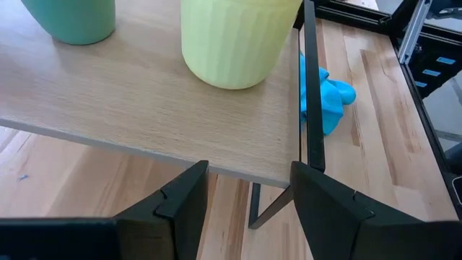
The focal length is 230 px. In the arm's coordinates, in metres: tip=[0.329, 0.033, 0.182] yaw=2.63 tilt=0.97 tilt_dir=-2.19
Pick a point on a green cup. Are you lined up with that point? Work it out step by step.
Green cup: pixel (77, 21)
Spot straight below the gripper: (215, 245)
Offset right in the picture ~ -0.131 m
Offset up in the picture ~ 0.129 m
Picture right, in the arm's axes = (cos(yaw), sin(yaw)) = (cos(2.63), sin(2.63)) = (-0.872, 0.490)
Picture up, in the arm's axes = (-sin(yaw), cos(yaw)) = (-0.490, -0.872)
Move = offset right * picture right + offset up * picture up = -0.131 * (-0.872, 0.490) + 0.129 * (-0.490, -0.872) = (0.051, -0.177) m
Target = tip + move = (0.329, 0.033) + (0.051, -0.177) = (0.380, -0.144) m
Length of the move = sqrt(0.051**2 + (-0.177)**2) = 0.184 m
Lined up (within 0.02 m)? 0.184 >= 0.02, so no
